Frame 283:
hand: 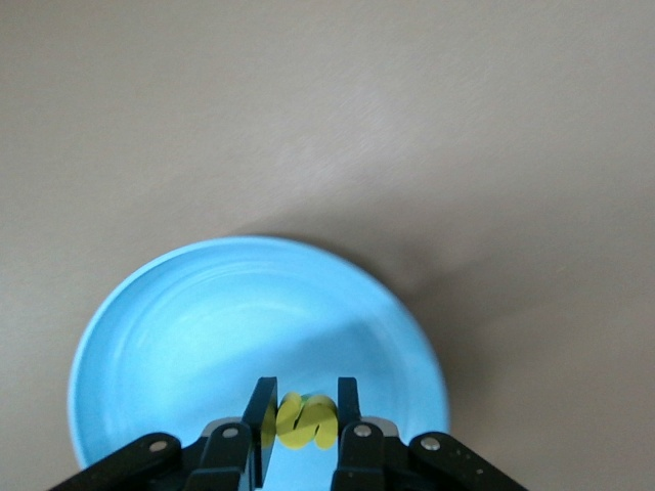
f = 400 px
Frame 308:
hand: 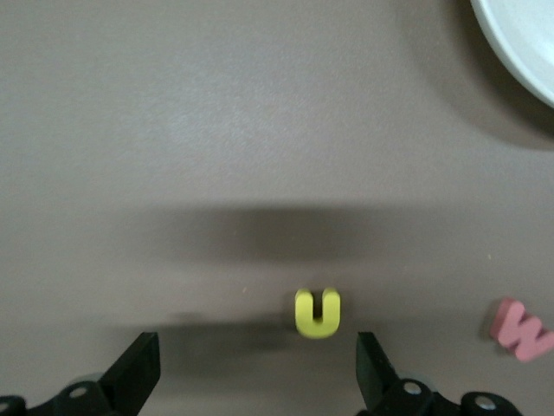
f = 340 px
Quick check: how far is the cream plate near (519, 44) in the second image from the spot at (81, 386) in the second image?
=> distance from the cream plate near (519, 44) in the second image to the spot at (81, 386) in the second image is roughly 9.0 inches
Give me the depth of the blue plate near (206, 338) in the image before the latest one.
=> From where the picture was taken, the blue plate near (206, 338) in the image before the latest one is about 8.6 inches away.
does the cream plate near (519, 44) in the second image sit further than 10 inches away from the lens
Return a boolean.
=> false
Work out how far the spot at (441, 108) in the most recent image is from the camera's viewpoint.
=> Seen from the camera, the spot at (441, 108) in the most recent image lies at a depth of 6.8 inches.
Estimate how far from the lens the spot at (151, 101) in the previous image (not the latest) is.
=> The depth at the spot at (151, 101) in the previous image (not the latest) is 8.2 inches.
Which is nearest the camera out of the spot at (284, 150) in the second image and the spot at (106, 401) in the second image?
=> From the camera's viewpoint, the closer of the spot at (284, 150) in the second image and the spot at (106, 401) in the second image is the spot at (106, 401) in the second image.
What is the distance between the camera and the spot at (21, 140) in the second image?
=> The spot at (21, 140) in the second image appears at a camera distance of 6.5 inches.
